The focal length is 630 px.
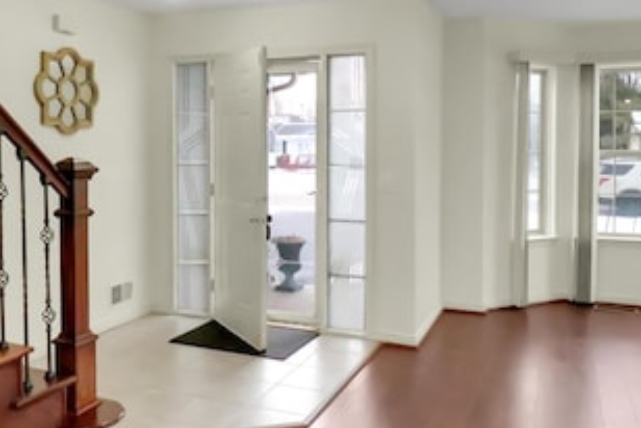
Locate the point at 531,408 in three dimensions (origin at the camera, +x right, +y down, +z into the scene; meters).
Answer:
(1.12, 1.02, 3.48)

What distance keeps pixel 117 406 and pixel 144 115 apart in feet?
8.68

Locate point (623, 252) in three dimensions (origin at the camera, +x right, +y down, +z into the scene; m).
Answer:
(2.63, 0.32, 5.65)

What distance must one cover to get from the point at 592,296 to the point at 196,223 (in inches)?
136

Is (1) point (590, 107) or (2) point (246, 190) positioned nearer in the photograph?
(2) point (246, 190)

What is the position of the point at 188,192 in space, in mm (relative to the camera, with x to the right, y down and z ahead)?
(-1079, -185, 5109)

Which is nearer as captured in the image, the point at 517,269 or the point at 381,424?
the point at 381,424

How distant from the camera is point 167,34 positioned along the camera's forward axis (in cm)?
497

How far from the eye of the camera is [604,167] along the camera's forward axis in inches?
224

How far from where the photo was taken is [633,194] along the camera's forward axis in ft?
18.5

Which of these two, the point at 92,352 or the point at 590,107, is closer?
the point at 92,352

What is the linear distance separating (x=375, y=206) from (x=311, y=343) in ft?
3.51

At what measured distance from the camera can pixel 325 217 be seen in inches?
186

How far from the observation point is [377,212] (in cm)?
453

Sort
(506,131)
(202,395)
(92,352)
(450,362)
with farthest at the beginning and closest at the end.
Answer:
(506,131)
(450,362)
(202,395)
(92,352)

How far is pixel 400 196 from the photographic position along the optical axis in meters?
4.47

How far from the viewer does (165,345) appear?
14.4 ft

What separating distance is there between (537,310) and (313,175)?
226 centimetres

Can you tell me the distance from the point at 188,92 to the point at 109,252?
1408 mm

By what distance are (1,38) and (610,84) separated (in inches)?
191

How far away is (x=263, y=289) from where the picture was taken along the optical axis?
14.4 ft

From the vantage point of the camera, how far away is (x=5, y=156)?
12.7 feet

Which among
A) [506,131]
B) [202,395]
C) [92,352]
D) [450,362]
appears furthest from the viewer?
[506,131]
